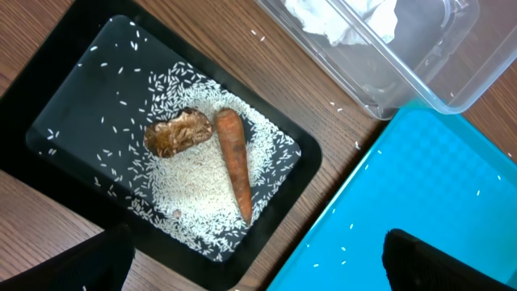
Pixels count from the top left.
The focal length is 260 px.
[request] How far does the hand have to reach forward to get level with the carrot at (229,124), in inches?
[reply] 6.8 in
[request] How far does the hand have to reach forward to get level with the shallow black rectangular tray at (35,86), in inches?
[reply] 6.5 in
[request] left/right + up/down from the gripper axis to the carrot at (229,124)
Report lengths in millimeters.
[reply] left 30 mm, down 23 mm
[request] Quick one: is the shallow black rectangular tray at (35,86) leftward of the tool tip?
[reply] yes
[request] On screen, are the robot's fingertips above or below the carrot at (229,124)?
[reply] below
